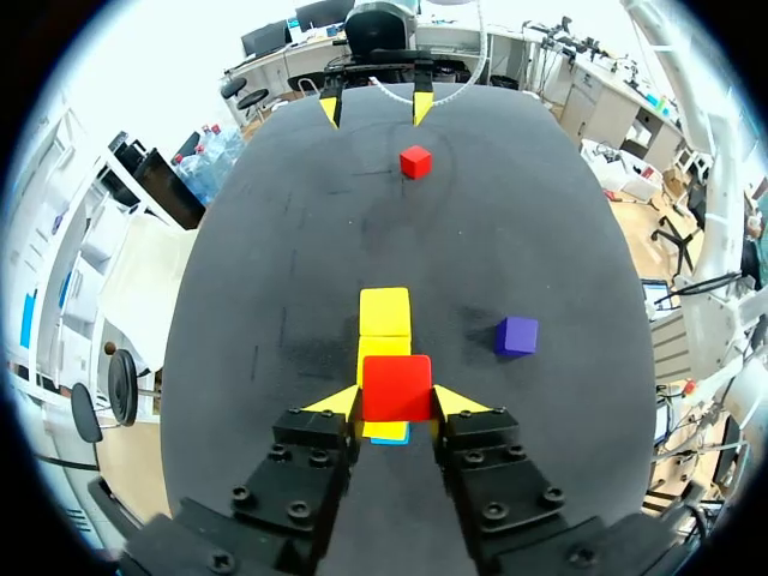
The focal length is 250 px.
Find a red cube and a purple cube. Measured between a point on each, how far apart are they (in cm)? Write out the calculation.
Red cube: at (399, 387), depth ≈ 10.5 cm
Purple cube: at (519, 336), depth ≈ 19.7 cm
Offset in the image plane ≈ 10.5 cm
Depth offset = 19.7 − 10.5 = 9.2 cm
Distance = √(offset in the image plane² + depth offset²) = √(10.5² + 9.2²) = 14.0 cm
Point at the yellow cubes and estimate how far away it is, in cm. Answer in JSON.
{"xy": [387, 315], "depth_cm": 15.3}
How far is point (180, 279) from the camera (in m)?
0.827
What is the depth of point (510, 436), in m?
0.069
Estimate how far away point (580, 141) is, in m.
1.211
